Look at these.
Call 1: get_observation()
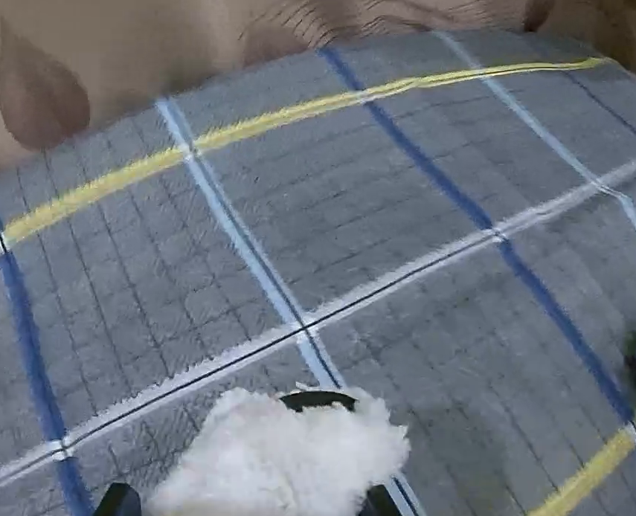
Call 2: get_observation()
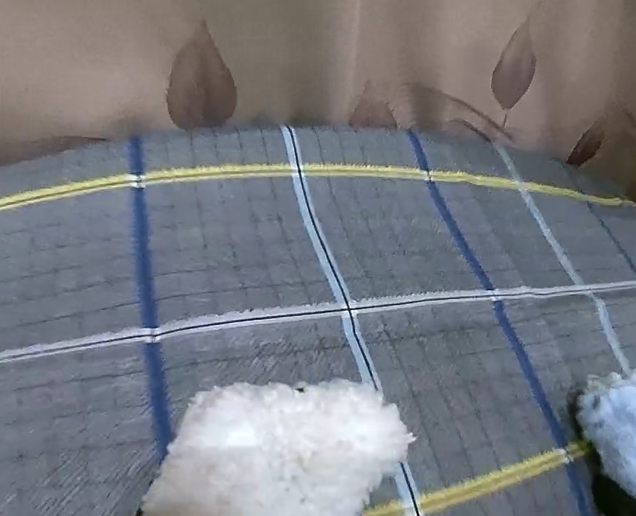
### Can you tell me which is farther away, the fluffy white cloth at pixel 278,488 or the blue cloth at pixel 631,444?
the blue cloth

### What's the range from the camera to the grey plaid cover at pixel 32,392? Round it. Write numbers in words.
seventeen centimetres

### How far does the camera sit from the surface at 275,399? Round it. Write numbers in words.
ten centimetres

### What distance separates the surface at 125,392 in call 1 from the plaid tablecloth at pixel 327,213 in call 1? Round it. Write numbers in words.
eleven centimetres

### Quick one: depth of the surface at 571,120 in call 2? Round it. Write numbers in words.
forty-two centimetres

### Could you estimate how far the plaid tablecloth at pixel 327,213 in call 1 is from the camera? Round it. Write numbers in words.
twenty centimetres

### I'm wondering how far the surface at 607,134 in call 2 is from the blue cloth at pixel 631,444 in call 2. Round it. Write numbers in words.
forty centimetres

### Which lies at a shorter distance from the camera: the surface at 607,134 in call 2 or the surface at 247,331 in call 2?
the surface at 247,331 in call 2

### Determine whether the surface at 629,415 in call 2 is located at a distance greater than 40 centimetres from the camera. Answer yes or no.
no

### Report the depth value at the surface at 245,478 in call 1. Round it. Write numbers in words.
ten centimetres

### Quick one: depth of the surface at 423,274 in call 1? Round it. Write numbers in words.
nineteen centimetres

